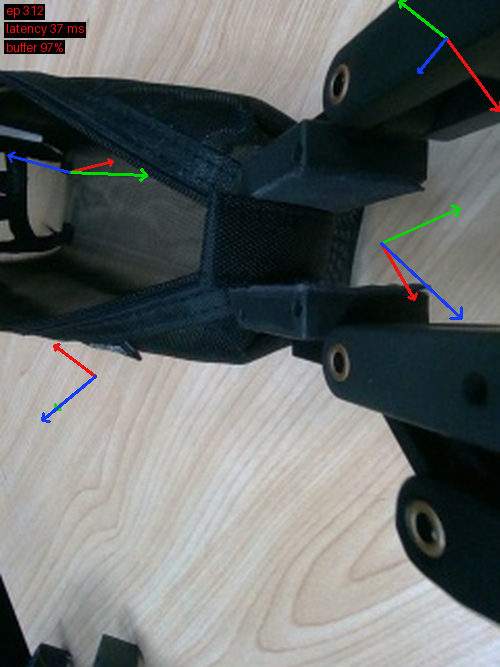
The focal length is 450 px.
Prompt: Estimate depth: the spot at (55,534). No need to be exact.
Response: Depth: 326 mm.

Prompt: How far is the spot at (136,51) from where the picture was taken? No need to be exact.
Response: About 212 mm.

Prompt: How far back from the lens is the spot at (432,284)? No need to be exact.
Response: Close to 139 mm.

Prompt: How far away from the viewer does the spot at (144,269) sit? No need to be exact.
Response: The camera is 224 mm from the spot at (144,269).

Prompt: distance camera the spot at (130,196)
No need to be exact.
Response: The depth is 225 mm.

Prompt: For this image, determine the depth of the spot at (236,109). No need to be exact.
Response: 95 mm or so.

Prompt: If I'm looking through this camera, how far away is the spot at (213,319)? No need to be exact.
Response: The depth is 97 mm.

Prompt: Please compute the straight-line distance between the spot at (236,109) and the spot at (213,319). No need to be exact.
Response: Somewhere around 46 mm.

